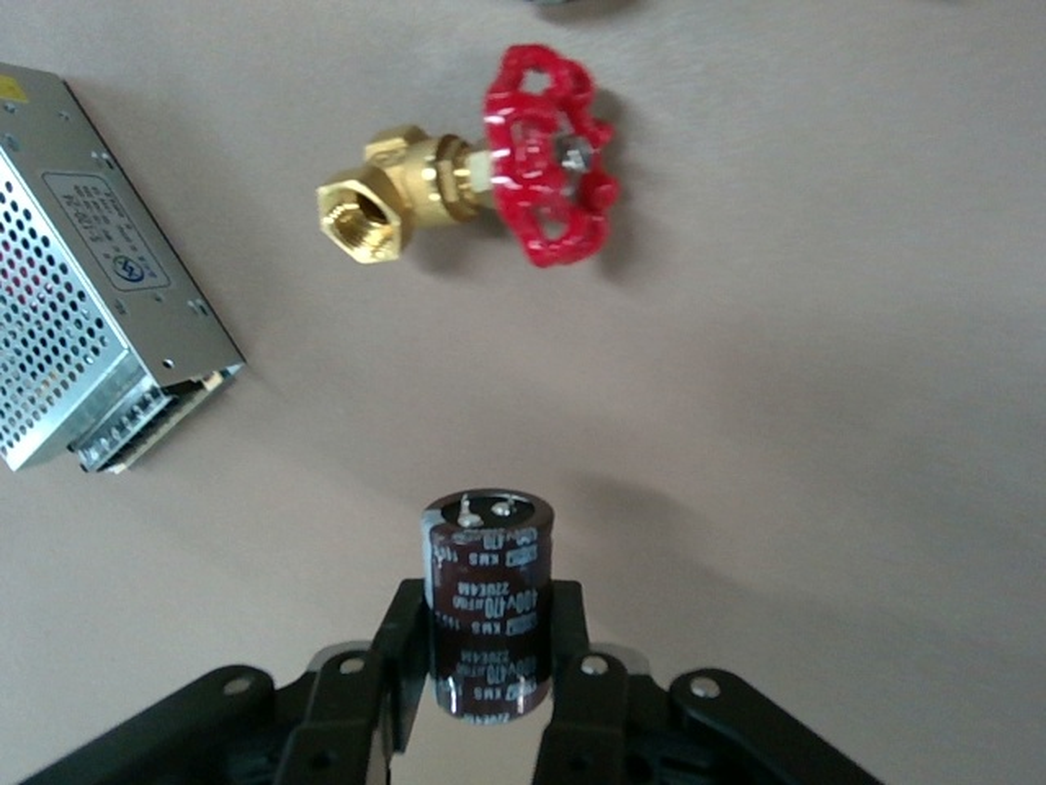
Q1. Should someone behind the camera, looking the same way, grab the metal power supply with their left or right hand to avoid reaching across their body?
A1. left

Q2. Which way, left or right in the image, would the metal power supply be shoved if the dark brown capacitor were pushed straight into it?
A2. left

Q3. Suppose scene points in front of the lens get negative z values. Which object's z is the minimum of the two, the metal power supply or the dark brown capacitor?
A3. the metal power supply

Q4. In a depth map where nearer surfaces are rendered brighter, which of the metal power supply or the dark brown capacitor would appear brighter?
A4. the dark brown capacitor

